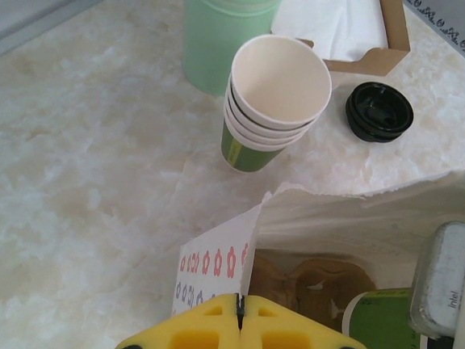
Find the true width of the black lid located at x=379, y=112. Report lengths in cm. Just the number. 9.2
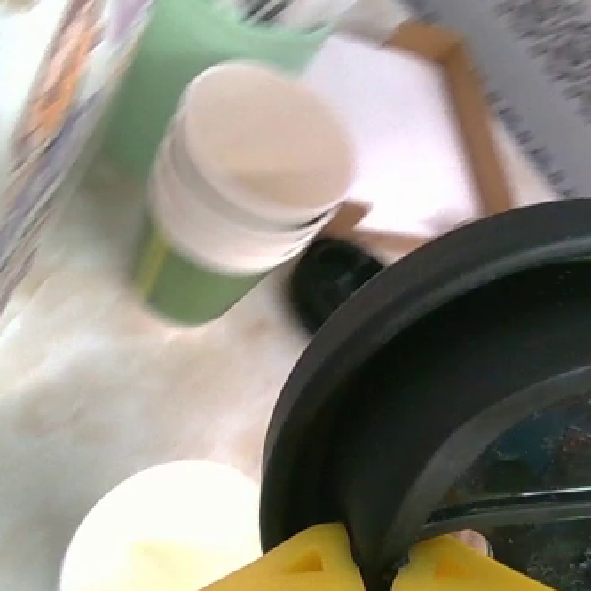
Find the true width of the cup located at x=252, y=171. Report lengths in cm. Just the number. 8.3
